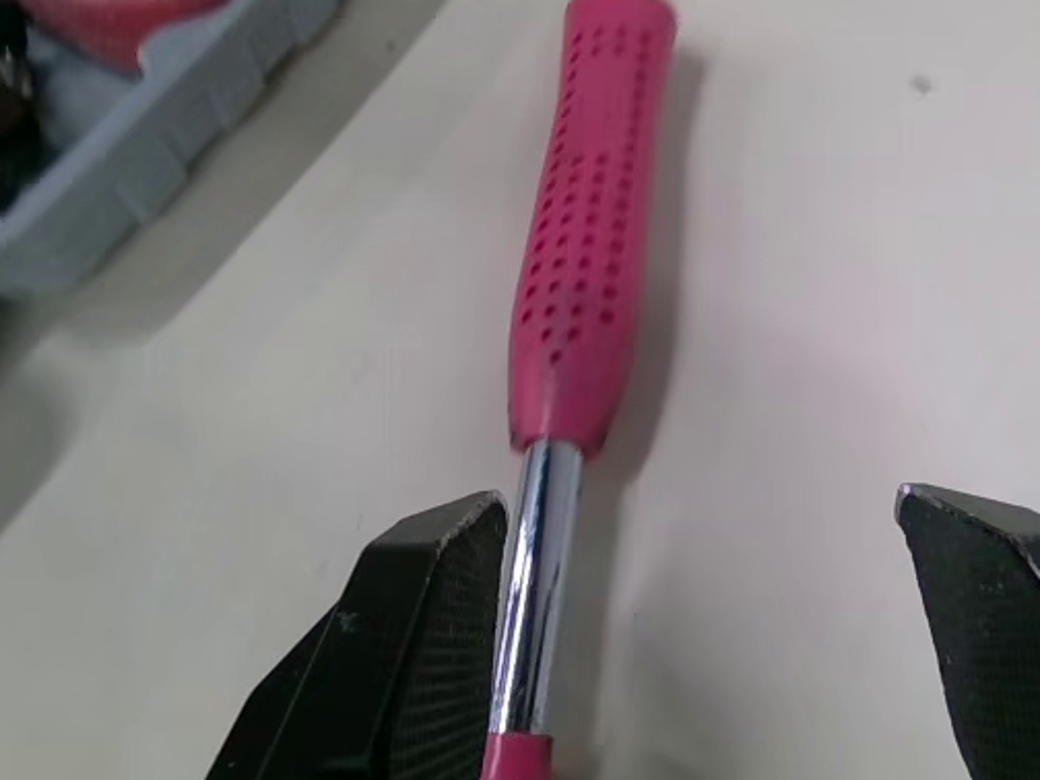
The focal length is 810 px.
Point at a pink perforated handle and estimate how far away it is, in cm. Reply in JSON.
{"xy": [580, 283], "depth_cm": 13.5}
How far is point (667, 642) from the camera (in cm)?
12.4
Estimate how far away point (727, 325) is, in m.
0.15
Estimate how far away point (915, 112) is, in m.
0.17
